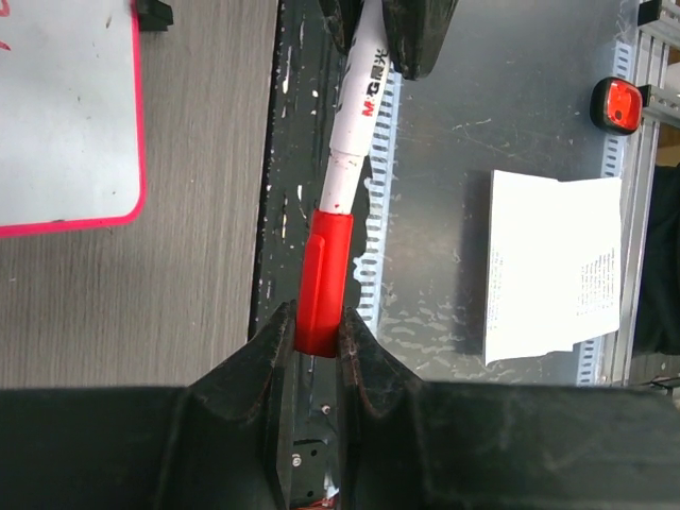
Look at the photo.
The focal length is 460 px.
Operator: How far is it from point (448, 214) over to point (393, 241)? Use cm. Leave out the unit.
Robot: 7.7
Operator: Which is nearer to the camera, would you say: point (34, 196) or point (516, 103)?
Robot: point (34, 196)
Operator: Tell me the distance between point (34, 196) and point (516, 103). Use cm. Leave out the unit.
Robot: 49.1
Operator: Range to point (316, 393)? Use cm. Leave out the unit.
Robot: 43.0
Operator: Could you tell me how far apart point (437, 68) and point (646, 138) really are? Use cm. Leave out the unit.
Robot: 38.5
